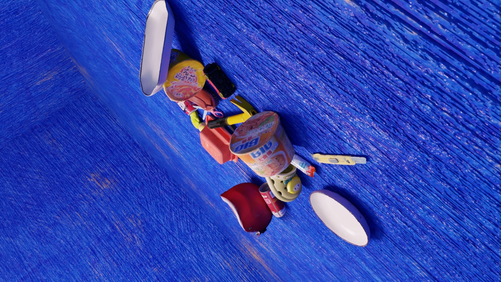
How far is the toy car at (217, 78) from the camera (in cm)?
98.5
